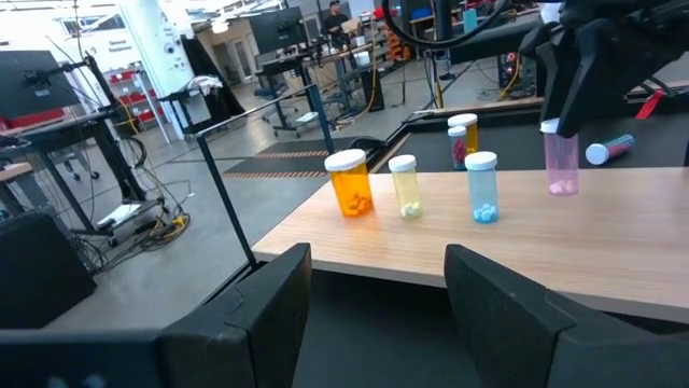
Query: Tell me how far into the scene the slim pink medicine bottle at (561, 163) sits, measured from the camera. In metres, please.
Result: 0.282
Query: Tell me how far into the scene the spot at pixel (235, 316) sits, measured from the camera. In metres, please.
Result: 0.062
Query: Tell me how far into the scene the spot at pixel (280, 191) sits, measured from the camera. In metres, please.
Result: 2.382
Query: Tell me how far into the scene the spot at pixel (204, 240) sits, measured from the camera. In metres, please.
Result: 2.031
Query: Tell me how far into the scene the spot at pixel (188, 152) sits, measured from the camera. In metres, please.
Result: 3.662
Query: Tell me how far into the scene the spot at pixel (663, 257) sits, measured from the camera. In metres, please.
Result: 0.233
